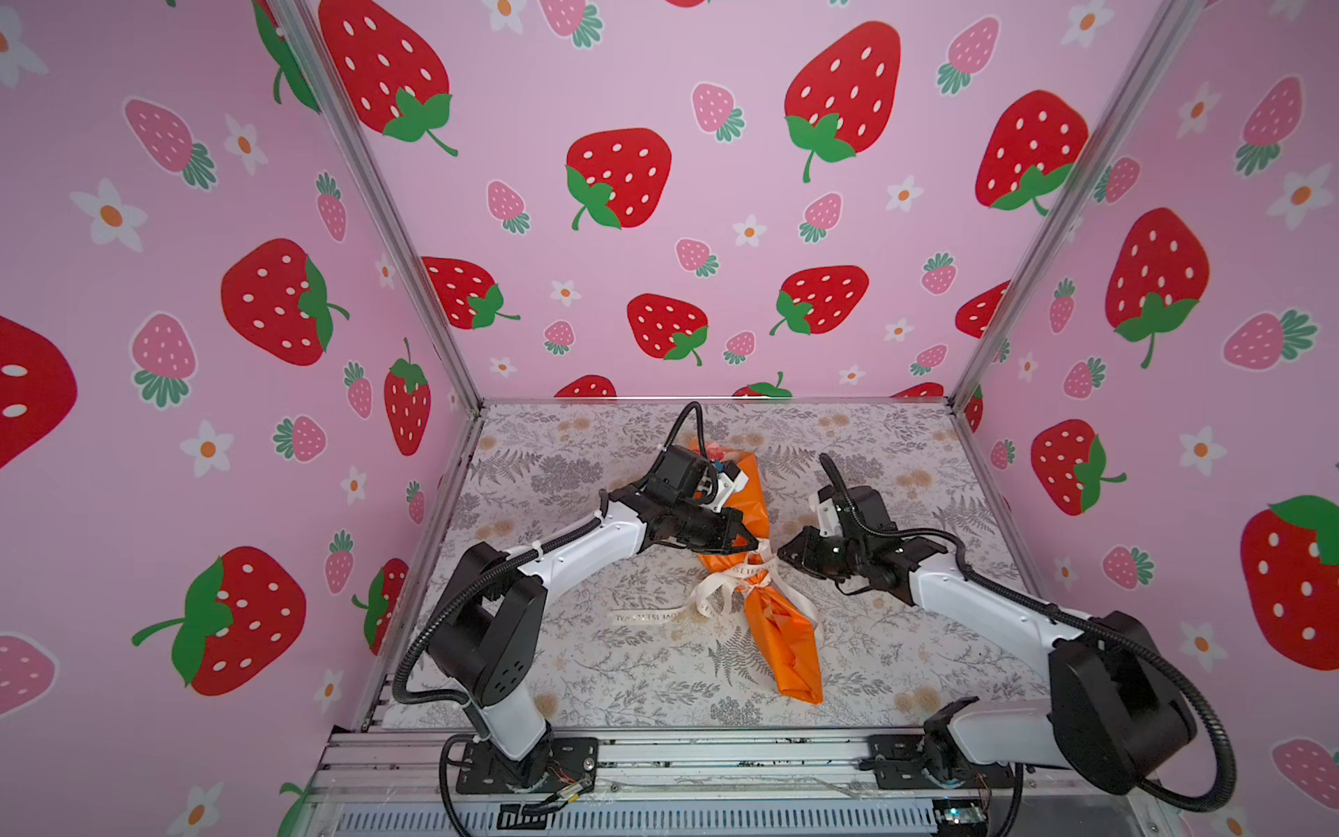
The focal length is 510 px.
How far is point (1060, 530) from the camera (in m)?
0.935
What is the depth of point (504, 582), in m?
0.506
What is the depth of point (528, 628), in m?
0.475
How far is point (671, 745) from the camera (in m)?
0.782
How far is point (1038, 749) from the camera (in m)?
0.521
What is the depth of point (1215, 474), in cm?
66.4
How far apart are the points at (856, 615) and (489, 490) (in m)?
0.770
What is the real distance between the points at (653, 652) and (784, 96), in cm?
92.3
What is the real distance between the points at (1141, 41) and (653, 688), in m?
1.223
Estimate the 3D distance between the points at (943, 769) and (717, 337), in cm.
87.3
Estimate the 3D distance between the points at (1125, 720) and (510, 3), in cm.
108.4
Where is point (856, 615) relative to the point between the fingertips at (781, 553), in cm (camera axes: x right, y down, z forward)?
13.9, 11.6, 2.8
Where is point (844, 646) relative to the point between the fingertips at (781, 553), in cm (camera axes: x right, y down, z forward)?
10.7, 15.6, -0.9
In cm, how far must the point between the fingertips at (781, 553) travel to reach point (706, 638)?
19.5
